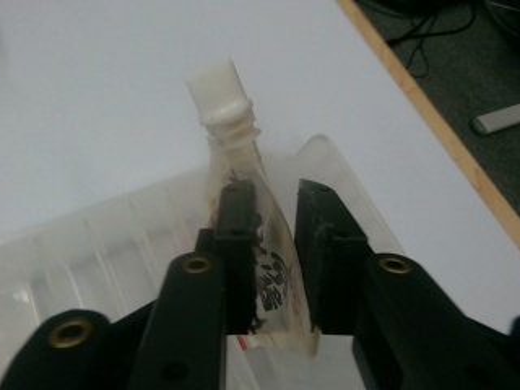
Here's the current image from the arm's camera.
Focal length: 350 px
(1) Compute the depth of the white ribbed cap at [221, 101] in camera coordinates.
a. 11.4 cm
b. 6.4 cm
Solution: a. 11.4 cm
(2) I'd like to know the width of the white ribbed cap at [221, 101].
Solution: 1.6 cm
